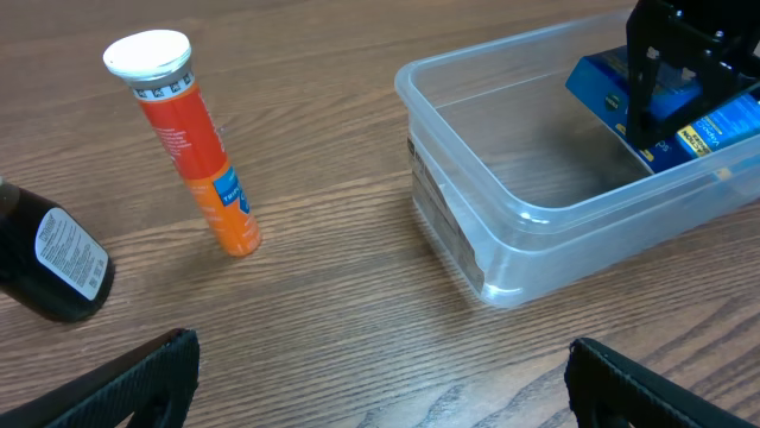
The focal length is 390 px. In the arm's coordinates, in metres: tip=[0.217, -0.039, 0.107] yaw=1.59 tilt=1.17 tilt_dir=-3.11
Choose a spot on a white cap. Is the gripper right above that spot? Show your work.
White cap: at (144, 57)
Where the gripper would land: below the picture
Error right in the picture ≈ -0.098 m
Error up in the picture ≈ 0.114 m
Picture right, in the arm's axes = (cos(yaw), sin(yaw)) = (cos(1.59), sin(1.59)) = (-0.019, 1.000)
Picture up, in the arm's axes = (-sin(yaw), cos(yaw)) = (-1.000, -0.019)
Move = error right * picture right + error up * picture up = -0.098 * (-0.019, 1.000) + 0.114 * (-1.000, -0.019) = (-0.112, -0.100) m
Goal = tip + move = (0.217, -0.039) + (-0.112, -0.100) = (0.105, -0.139) m
Distance to move = sqrt((-0.112)^2 + (-0.100)^2) = 0.150 m
Lined up (within 0.02 m)? 0.150 >= 0.02, so no
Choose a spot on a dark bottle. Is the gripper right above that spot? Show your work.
Dark bottle: at (56, 266)
Where the gripper would land: below the picture
Error right in the picture ≈ -0.175 m
Error up in the picture ≈ 0.073 m
Picture right, in the arm's axes = (cos(yaw), sin(yaw)) = (cos(1.59), sin(1.59)) = (-0.019, 1.000)
Picture up, in the arm's axes = (-sin(yaw), cos(yaw)) = (-1.000, -0.019)
Move = error right * picture right + error up * picture up = -0.175 * (-0.019, 1.000) + 0.073 * (-1.000, -0.019) = (-0.070, -0.176) m
Goal = tip + move = (0.217, -0.039) + (-0.070, -0.176) = (0.147, -0.215) m
Distance to move = sqrt((-0.070)^2 + (-0.176)^2) = 0.189 m
Lined up (within 0.02 m)? 0.189 >= 0.02, so no
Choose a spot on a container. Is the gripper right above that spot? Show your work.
Container: at (565, 215)
Where the gripper would land: below the picture
Error right in the picture ≈ 0.077 m
Error up in the picture ≈ 0.070 m
Picture right, in the arm's axes = (cos(yaw), sin(yaw)) = (cos(1.59), sin(1.59)) = (-0.019, 1.000)
Picture up, in the arm's axes = (-sin(yaw), cos(yaw)) = (-1.000, -0.019)
Move = error right * picture right + error up * picture up = 0.077 * (-0.019, 1.000) + 0.070 * (-1.000, -0.019) = (-0.071, 0.076) m
Goal = tip + move = (0.217, -0.039) + (-0.071, 0.076) = (0.146, 0.037) m
Distance to move = sqrt((-0.071)^2 + 0.076^2) = 0.104 m
Lined up (within 0.02 m)? 0.104 >= 0.02, so no
